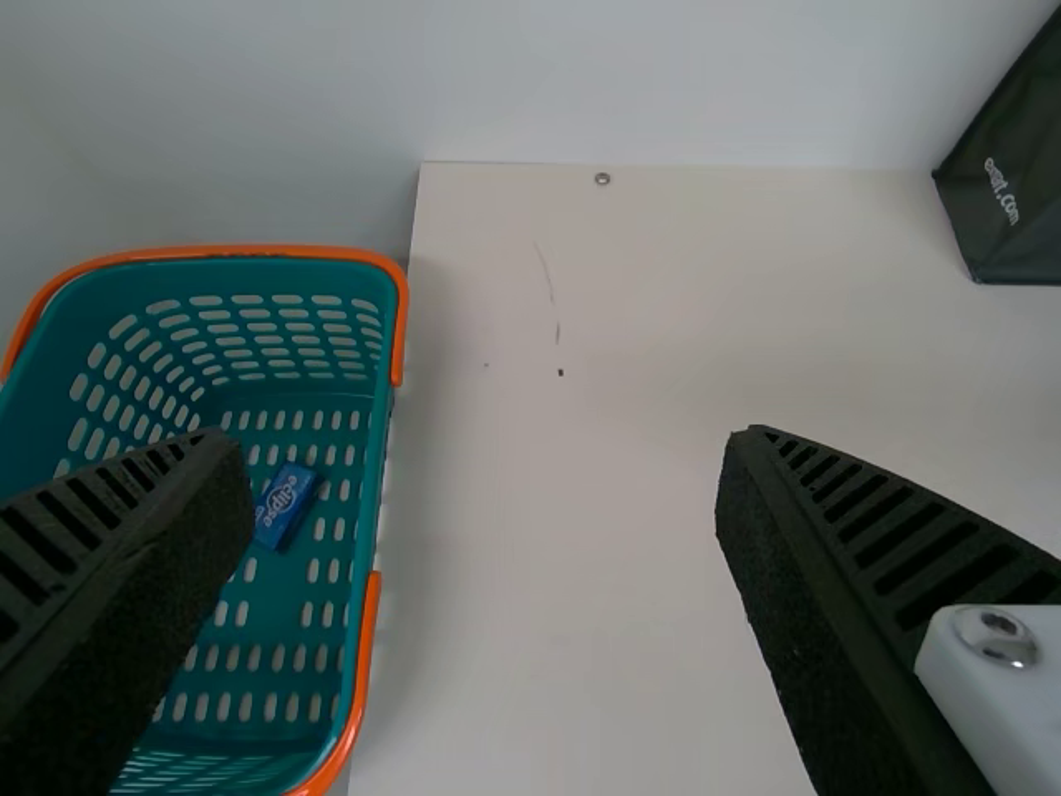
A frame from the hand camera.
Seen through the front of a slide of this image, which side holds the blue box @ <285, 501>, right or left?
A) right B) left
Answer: B
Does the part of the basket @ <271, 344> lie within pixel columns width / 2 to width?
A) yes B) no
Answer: B
